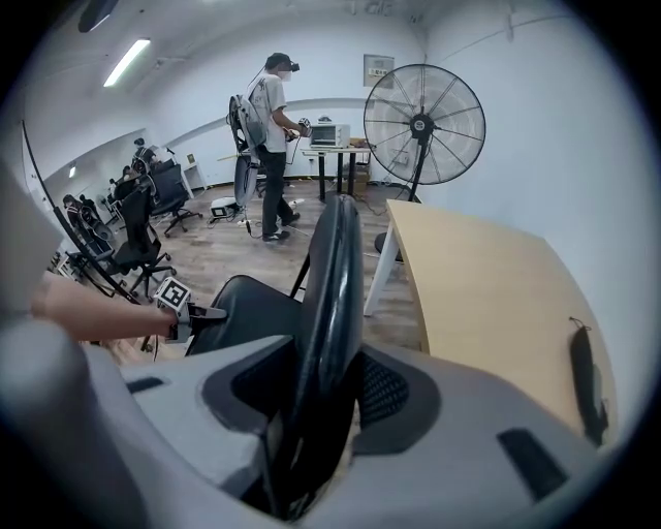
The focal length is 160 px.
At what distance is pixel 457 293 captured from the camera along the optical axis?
0.805 ft

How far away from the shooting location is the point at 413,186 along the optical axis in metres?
1.03

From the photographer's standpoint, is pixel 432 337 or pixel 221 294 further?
pixel 221 294

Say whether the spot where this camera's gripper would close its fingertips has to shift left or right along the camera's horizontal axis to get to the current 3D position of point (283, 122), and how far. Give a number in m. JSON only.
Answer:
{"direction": "left", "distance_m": 0.295}

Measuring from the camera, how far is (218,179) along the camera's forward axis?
3.09 metres

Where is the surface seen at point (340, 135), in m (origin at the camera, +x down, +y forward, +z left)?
(-1.390, 1.396, -0.218)

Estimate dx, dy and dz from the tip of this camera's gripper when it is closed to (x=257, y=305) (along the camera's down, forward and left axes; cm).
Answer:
(6.7, 32.6, 17.6)

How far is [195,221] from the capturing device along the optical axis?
2.10m

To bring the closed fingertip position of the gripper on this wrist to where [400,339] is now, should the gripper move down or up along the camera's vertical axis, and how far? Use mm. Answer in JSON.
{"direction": "down", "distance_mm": 436}

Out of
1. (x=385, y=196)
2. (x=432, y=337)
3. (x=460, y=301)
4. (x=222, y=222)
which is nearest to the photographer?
(x=432, y=337)

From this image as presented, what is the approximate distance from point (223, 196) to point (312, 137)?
2.18m

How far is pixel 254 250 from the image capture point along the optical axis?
1.51 metres

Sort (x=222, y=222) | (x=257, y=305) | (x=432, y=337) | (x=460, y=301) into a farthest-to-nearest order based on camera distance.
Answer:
(x=222, y=222) > (x=257, y=305) > (x=460, y=301) > (x=432, y=337)

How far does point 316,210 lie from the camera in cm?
203.1

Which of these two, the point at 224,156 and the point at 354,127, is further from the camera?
the point at 224,156

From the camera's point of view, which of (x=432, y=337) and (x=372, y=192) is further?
(x=372, y=192)

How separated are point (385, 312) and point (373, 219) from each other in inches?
48.74

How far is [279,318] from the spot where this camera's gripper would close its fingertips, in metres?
0.34

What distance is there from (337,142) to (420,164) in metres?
1.01

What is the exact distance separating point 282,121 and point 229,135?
249.7 centimetres

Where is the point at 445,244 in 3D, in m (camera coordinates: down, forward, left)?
(-0.053, 0.346, -0.332)

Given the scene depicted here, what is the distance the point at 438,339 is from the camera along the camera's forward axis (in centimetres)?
19.5

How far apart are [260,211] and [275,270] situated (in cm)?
121.9

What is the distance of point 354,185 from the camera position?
2.50 metres

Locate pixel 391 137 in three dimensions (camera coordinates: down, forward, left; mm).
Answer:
(-870, 842, -493)

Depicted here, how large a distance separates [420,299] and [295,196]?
2483 mm

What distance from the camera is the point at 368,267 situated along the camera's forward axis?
1318 mm
